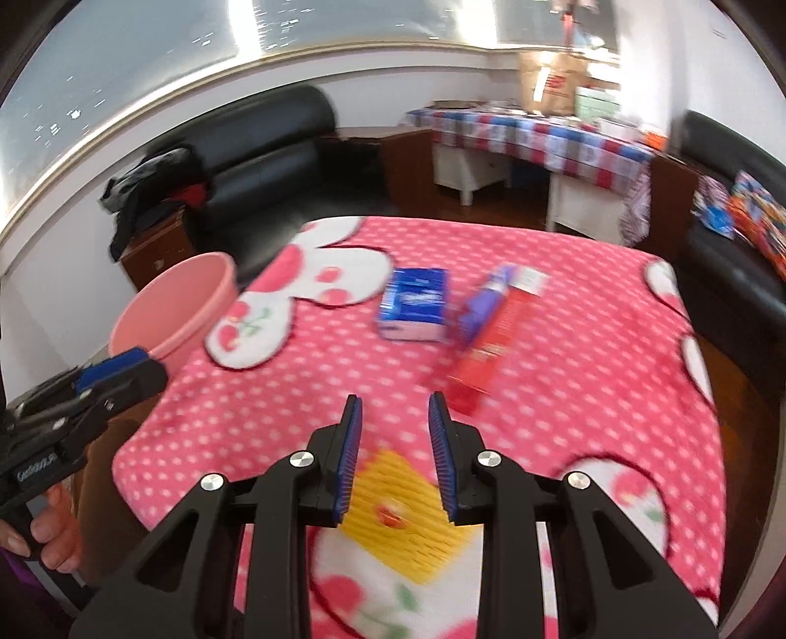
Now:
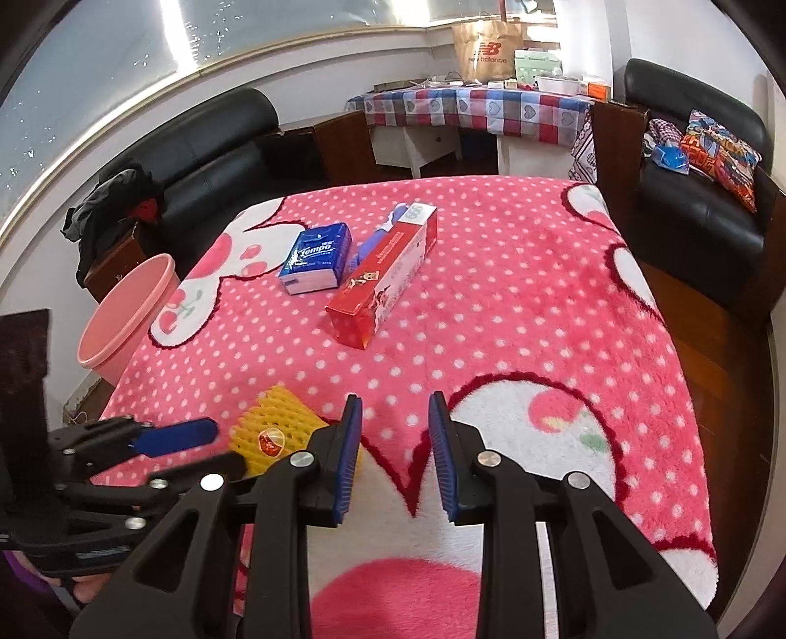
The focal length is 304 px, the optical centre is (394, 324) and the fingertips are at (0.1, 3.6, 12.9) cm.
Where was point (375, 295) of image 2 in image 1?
[494, 367]
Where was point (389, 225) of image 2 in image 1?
[503, 288]
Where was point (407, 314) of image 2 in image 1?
[511, 384]
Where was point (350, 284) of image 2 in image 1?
[473, 354]
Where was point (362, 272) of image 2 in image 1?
[484, 341]
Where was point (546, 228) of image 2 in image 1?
[629, 306]
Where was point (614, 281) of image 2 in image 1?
[682, 371]
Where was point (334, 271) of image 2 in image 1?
[443, 327]
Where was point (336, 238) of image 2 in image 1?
[442, 288]
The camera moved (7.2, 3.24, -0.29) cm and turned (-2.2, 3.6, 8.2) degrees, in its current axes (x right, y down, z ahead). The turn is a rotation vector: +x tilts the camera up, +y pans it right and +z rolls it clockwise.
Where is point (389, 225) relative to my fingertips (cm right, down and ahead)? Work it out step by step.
Match in image 1: (503, 288)
Lens distortion: small
Without the rotation = (503, 288) rotated by (2.2, -3.6, -8.2) degrees = (476, 263)
Disparity in x = 476 - 389 = 87 px
Pixels from centre = 476 - 394 = 82 px
Depth = (focal length * move right - pixels from centre * move ahead) / disparity = (304 * 7.2 - 82 * (-0.29)) / 87 = (2188.8 - (-23.78)) / 87 = 2212.58 / 87 = 25.4 cm
Right of the camera ≈ -0.4 cm
Down from the camera ≈ -8.6 cm
From the fingertips = (right, down, depth) - fingertips = (-0.4, -8.6, 25.4) - (0.1, 3.6, 12.9) = (-0.5, -12.2, 12.5) cm
Would closing now pinch that exact spot? no
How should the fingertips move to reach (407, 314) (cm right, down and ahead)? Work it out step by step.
Match in image 1: (511, 384)
Lens distortion: too large to triangulate
Depth by eye ≈ 22.7 cm
Right of the camera = (x - centre x) * depth / focal length = (407 - 394) * 22.7 / 304 = 1.0 cm
Down from the camera = (y - centre y) * depth / focal length = (314 - 324) * 22.7 / 304 = -0.7 cm
From the fingertips = (right, down, depth) - fingertips = (1.0, -0.7, 22.7) - (0.1, 3.6, 12.9) = (0.9, -4.3, 9.8) cm
Would closing now pinch that exact spot? no
